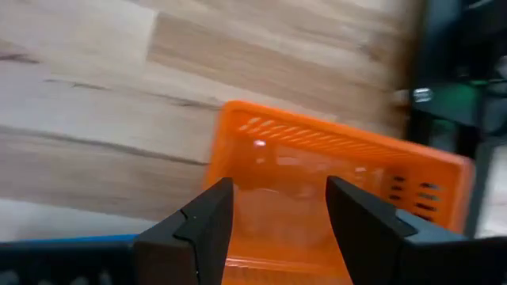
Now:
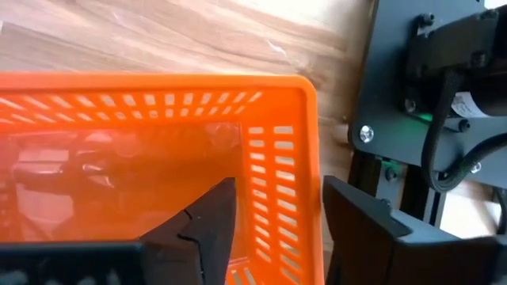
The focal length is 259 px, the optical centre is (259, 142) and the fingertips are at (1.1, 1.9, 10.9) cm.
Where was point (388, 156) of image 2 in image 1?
[442, 115]
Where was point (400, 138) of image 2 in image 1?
[453, 100]
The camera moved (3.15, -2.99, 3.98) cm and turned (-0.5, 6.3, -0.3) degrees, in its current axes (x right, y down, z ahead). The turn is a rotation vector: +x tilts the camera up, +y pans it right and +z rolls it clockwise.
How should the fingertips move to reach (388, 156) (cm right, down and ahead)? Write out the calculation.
Same point in image 1: (442, 115)
Lens distortion: small
Without the rotation = (442, 115) rotated by (0.5, -6.3, 0.3) degrees = (403, 115)
Parallax in y = 115 - 156 = -41 px
Pixels from centre = 115 - 142 = -27 px
Depth = (focal length × move down - pixels from centre × move ahead) / parallax = (259 × (-2.99) - (-27) × 3.98) / (-41) = (-774.41 - (-107.46)) / (-41) = -666.95 / (-41) = 16.3 cm
Right of the camera = (x - centre x) × depth / focal length = (388 - 259) × 16.3 / 259 = 8.1 cm
Down from the camera = (y - centre y) × depth / focal length = (156 - 142) × 16.3 / 259 = 0.9 cm
From the fingertips = (right, down, depth) - fingertips = (8.1, 0.9, 16.3) - (1.1, 1.9, 10.9) = (7.0, -1.0, 5.4) cm
Between the fingers? no
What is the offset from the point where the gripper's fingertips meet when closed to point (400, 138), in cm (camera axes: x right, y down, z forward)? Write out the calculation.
Same point in image 1: (453, 100)
Lens distortion: small
Without the rotation = (453, 100) rotated by (0.5, -6.3, 0.3) degrees = (412, 102)
Parallax in y = 102 - 138 = -36 px
Pixels from centre = 102 - 142 = -40 px
Depth = (focal length × move down - pixels from centre × move ahead) / parallax = (259 × (-2.99) - (-40) × 3.98) / (-36) = (-774.41 - (-159.2)) / (-36) = -615.21 / (-36) = 17.1 cm
Right of the camera = (x - centre x) × depth / focal length = (400 - 259) × 17.1 / 259 = 9.3 cm
Down from the camera = (y - centre y) × depth / focal length = (138 - 142) × 17.1 / 259 = -0.3 cm
From the fingertips = (right, down, depth) - fingertips = (9.3, -0.3, 17.1) - (1.1, 1.9, 10.9) = (8.2, -2.2, 6.2) cm
Between the fingers? no
